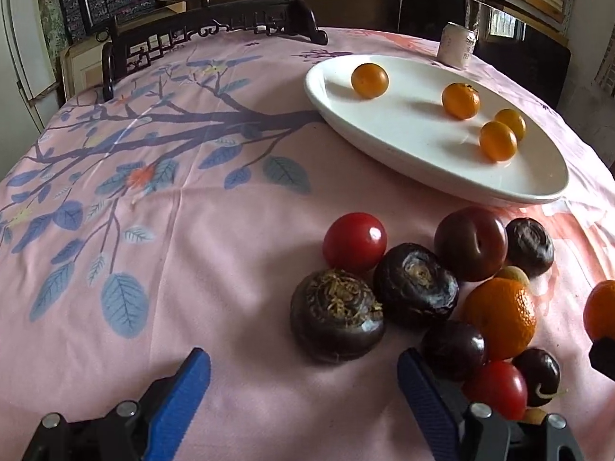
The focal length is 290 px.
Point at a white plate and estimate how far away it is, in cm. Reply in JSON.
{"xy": [404, 128], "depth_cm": 21.7}
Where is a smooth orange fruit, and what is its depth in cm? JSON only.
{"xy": [501, 307], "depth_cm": 10.2}
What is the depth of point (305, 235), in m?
0.158
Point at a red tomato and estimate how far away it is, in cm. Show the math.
Location: (356, 238)
Opposite edges: (325, 234), (385, 250)
Size in the image = √((385 - 325)² + (250 - 234)²) = 62 px
True size ≈ 2.9 cm
Depth = focal length × true size / size in the image = 290 × 2.9 / 62 = 13.6 cm
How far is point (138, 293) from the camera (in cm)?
13.6
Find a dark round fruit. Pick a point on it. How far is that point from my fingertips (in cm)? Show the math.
Where the fingertips would meet: pixel (302, 349), depth ≈ 13.1 cm
Dark round fruit: pixel (335, 311), depth ≈ 11.0 cm
Forward = object depth - fingertip depth = 11.0 - 13.1 = -2.1 cm
Right of the fingertips ≈ 1.3 cm
Down from the fingertips ≈ -2.0 cm
Total distance = √(forward² + right² + down²) = √((-2.1)² + 1.3² + (-2.0)²) = 3.2 cm
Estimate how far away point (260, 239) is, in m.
0.156
